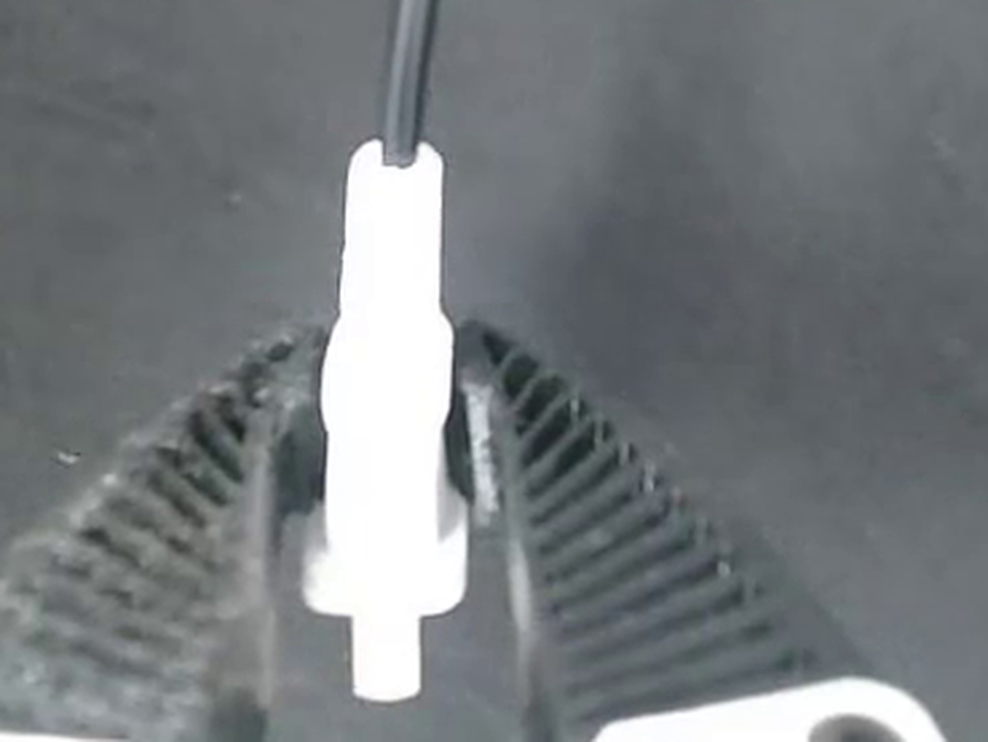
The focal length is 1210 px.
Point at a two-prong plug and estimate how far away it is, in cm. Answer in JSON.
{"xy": [392, 255], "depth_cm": 11.4}
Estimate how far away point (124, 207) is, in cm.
15.5
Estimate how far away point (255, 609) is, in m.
0.091
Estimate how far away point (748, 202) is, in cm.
15.6
